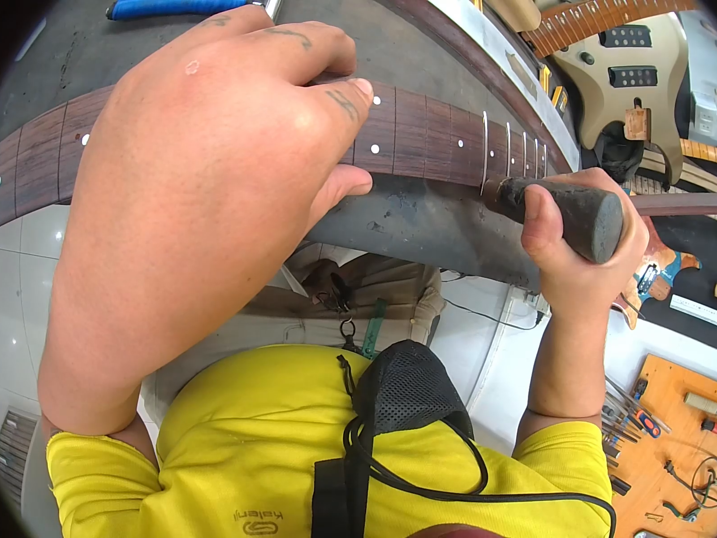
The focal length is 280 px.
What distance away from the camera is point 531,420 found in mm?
274

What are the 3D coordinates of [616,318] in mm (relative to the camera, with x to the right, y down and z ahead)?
(684, 123, 483)

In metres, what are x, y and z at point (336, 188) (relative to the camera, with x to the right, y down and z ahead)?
(-0.010, -0.036, 0.120)

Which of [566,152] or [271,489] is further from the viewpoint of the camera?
[566,152]

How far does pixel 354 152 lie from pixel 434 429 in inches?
10.19

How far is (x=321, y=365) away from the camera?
1.017ft

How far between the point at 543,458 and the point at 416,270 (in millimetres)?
403

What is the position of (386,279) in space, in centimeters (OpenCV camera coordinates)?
(5.3, 1.9, 51.6)

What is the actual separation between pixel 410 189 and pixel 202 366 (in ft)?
1.002

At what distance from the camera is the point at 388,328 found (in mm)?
465

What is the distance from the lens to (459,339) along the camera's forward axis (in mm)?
927

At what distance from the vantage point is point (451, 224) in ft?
0.706

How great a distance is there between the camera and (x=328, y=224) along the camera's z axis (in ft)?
0.531

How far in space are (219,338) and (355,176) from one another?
0.939ft

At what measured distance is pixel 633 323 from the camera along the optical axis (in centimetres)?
41.1

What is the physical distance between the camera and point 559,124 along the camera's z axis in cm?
25.6

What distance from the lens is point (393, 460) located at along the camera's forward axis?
0.605 feet

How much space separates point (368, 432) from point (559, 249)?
191mm

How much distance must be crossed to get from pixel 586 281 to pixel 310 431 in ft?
0.798
